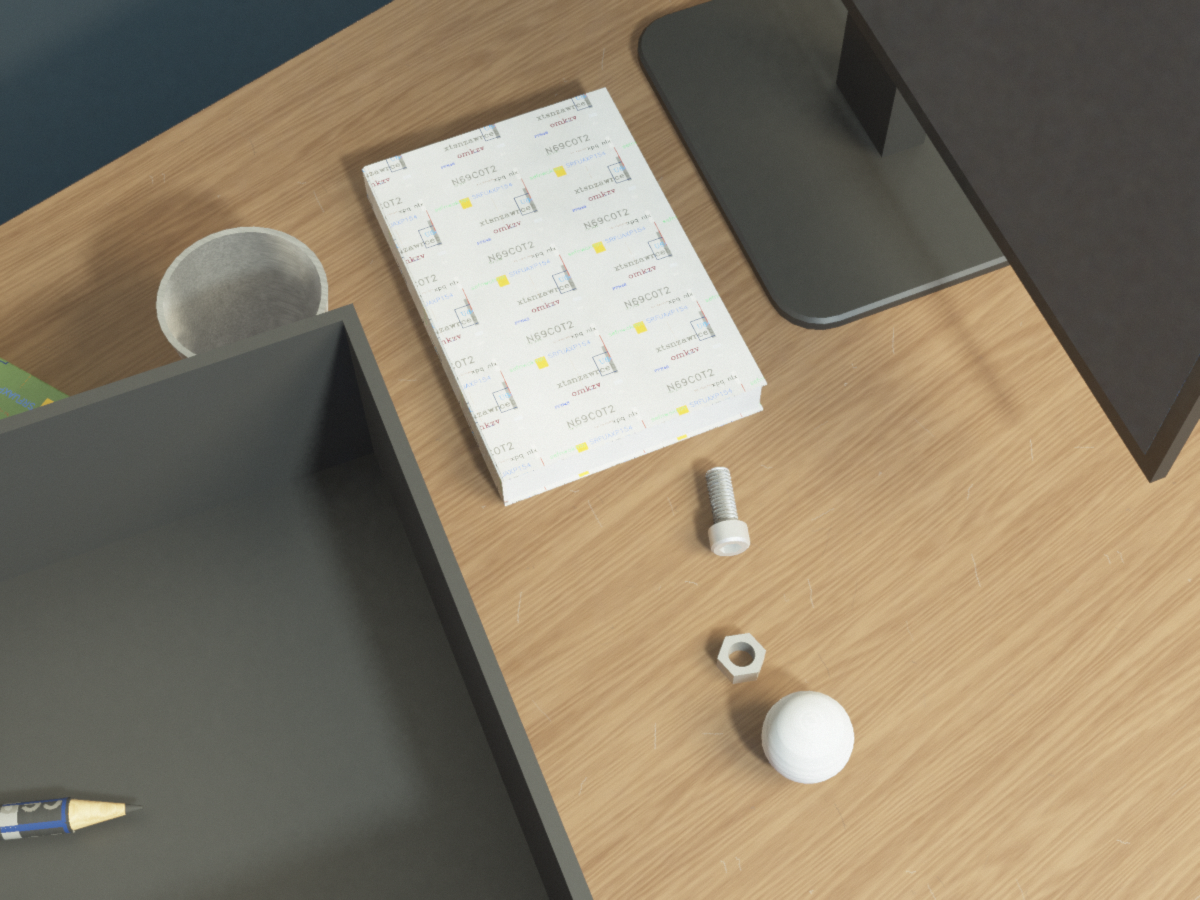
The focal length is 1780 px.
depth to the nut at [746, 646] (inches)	32
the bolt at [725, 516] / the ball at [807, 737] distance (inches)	5
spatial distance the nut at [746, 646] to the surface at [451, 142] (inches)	12
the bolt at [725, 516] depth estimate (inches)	33
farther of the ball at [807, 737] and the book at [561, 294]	book
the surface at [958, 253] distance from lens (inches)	36
